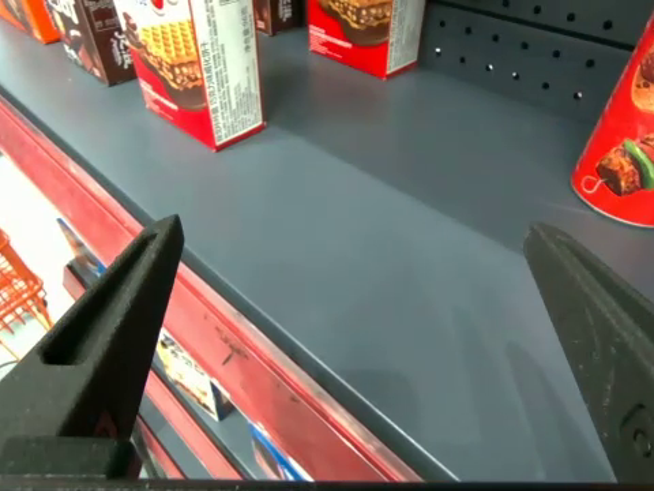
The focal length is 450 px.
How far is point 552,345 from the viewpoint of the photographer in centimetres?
20.6

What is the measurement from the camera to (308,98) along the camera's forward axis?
376 millimetres

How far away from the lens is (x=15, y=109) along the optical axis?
1.163ft

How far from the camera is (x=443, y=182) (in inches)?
11.57

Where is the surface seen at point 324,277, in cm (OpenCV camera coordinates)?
(-0.1, 1.7, 23.8)

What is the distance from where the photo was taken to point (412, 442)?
0.178 metres

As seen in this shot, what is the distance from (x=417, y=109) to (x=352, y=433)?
0.882 feet

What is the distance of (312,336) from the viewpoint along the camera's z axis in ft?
0.698

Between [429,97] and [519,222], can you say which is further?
[429,97]

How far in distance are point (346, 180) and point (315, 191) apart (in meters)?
0.024

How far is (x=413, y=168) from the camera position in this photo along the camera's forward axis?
304 millimetres

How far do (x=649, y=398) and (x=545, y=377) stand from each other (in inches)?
5.12

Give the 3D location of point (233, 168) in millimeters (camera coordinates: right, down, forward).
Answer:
(-64, -53, 306)

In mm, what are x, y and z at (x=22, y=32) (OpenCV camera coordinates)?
(-336, -236, 485)

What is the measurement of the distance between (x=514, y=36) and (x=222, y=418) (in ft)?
1.777

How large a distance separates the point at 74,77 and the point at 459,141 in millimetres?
350

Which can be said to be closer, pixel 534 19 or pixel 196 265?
pixel 196 265

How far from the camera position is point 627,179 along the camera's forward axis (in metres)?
0.251

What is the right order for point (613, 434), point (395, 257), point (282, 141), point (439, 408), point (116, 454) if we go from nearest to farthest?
1. point (116, 454)
2. point (613, 434)
3. point (439, 408)
4. point (395, 257)
5. point (282, 141)

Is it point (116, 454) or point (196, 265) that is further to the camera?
point (196, 265)

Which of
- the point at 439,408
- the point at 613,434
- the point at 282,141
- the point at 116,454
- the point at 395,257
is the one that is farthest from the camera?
the point at 282,141

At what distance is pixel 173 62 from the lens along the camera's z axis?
1.004 feet

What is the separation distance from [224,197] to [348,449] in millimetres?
171
